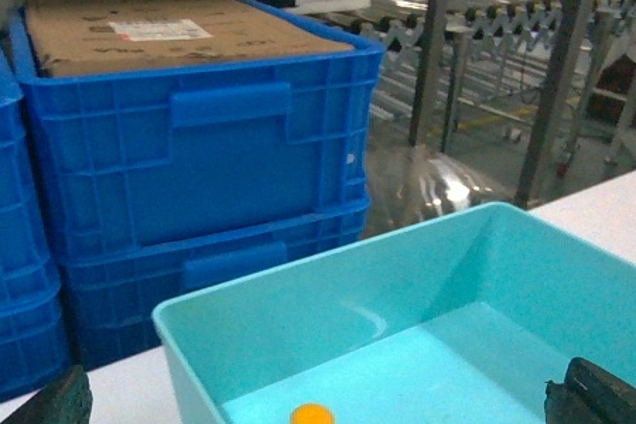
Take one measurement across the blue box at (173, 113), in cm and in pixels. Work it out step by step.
Actual span ≈ 30.8 cm
Edge pixels: (36, 139), (377, 75)
Apparent span = √((377 − 36)² + (139 − 75)²) = 347 px
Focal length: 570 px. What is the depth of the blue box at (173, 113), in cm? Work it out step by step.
Depth = focal length × actual span ÷ apparent span = 570 × 30.8 ÷ 347 = 50.6 cm
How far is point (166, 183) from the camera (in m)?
0.494
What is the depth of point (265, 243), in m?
0.561
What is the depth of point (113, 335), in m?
0.543
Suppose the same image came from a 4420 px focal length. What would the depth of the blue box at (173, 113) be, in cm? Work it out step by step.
Depth = focal length × actual span ÷ apparent span = 4420 × 30.8 ÷ 347 = 392.3 cm
